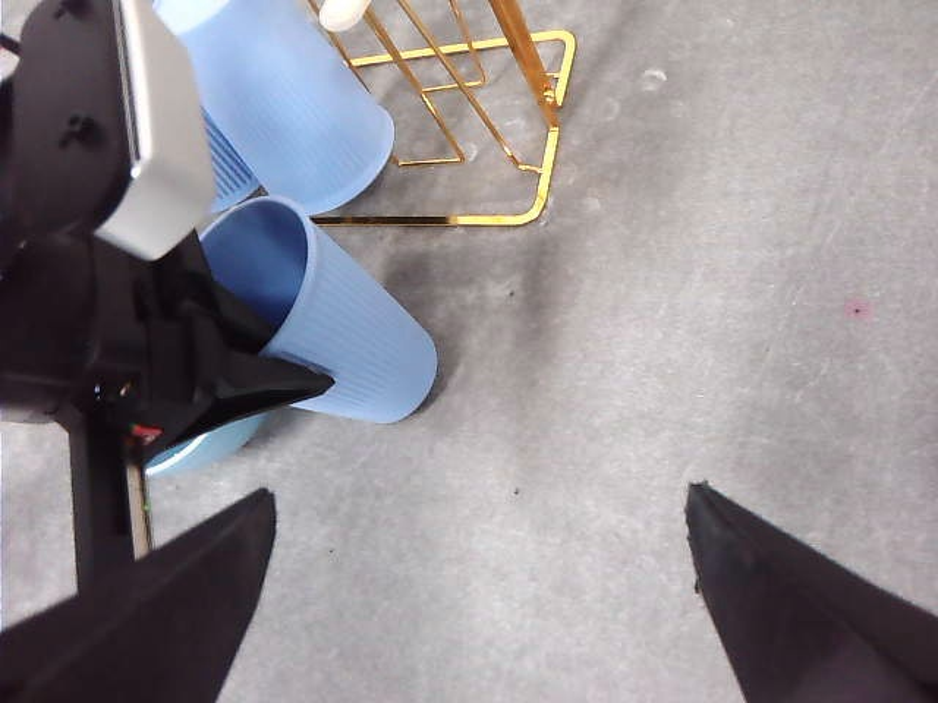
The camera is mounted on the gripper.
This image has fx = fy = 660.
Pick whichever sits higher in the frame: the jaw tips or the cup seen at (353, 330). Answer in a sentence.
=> In the frame, the cup seen at (353, 330) appears higher than the jaw tips.
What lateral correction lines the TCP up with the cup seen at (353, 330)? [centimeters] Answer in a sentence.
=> I need to move sideways to line up with the cup seen at (353, 330), and the move is 5.0 cm to the left.
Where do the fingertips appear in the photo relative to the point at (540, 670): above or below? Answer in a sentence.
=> In the photo, the fingertips are above the point at (540, 670).
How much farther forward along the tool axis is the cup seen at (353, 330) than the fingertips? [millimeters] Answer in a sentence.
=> Along the tool axis, the cup seen at (353, 330) sits beyond the tool tip by 136 mm.
